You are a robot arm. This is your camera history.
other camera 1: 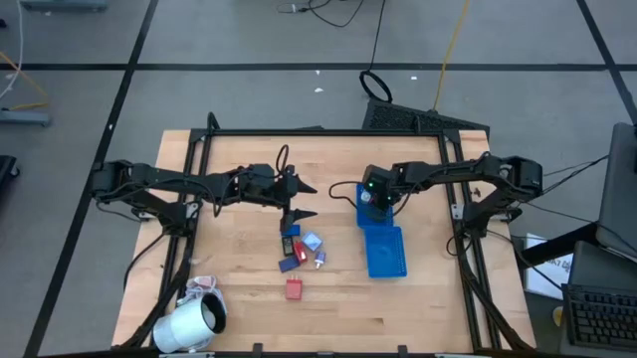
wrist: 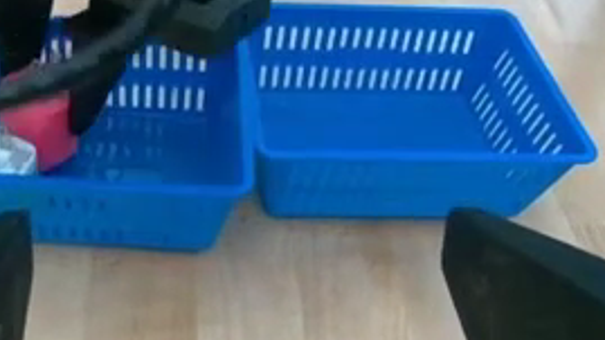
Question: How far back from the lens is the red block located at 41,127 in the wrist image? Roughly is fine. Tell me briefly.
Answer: Maybe 318 mm.

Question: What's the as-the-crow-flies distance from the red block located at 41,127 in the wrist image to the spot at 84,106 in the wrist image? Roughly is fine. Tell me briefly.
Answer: Looks like 22 mm.

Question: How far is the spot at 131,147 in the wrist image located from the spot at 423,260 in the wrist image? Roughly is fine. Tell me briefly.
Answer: The distance is about 153 mm.

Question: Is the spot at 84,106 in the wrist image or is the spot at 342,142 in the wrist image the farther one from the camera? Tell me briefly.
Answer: The spot at 342,142 in the wrist image is further.

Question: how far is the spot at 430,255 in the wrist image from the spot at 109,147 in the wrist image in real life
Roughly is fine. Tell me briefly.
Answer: About 166 mm.

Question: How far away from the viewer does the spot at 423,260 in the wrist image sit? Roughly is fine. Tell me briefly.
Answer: The depth is 360 mm.

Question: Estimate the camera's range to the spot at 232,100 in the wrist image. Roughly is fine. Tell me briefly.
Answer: About 347 mm.

